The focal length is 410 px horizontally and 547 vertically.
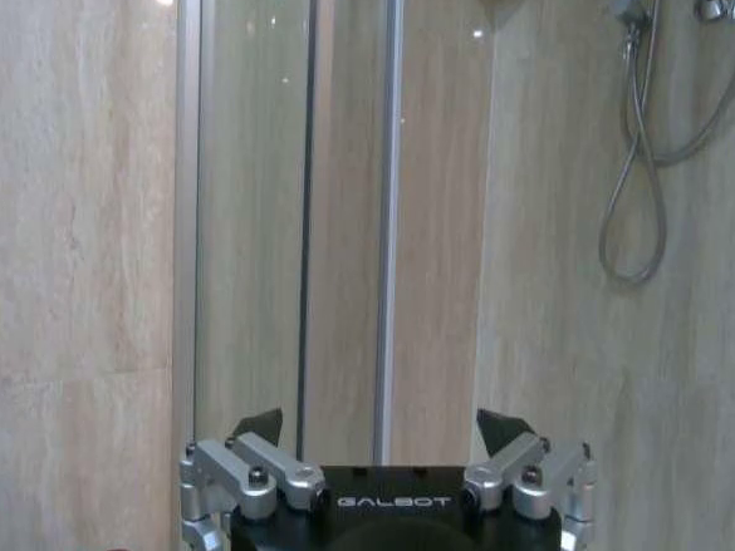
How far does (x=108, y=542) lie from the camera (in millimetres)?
663

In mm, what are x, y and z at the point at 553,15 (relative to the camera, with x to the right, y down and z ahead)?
(486, -509, 1077)

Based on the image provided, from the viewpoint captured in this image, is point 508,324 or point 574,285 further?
point 508,324

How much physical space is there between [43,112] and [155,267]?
22.4 centimetres

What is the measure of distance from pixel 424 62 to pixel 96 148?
749 mm

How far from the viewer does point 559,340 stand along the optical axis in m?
1.037

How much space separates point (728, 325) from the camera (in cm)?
80.5

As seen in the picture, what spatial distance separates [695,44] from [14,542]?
1.393m

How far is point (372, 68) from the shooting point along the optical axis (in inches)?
15.32

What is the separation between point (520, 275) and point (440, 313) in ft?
0.757

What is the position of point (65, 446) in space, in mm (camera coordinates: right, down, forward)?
(-470, 200, 618)

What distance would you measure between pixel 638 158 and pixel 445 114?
0.457 meters

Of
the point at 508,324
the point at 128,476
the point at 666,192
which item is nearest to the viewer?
the point at 128,476

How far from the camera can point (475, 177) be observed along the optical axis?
3.949ft

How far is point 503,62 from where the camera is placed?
3.879 ft

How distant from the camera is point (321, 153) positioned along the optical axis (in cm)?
41.2

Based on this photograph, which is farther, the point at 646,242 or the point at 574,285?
the point at 574,285

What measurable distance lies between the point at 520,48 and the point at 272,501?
123.5 centimetres

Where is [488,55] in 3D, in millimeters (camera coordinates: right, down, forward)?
(353, -483, 1204)

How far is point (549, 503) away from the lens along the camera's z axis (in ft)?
0.423

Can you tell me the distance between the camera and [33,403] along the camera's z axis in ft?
1.933

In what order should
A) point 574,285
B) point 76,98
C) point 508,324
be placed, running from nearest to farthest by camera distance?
point 76,98 < point 574,285 < point 508,324
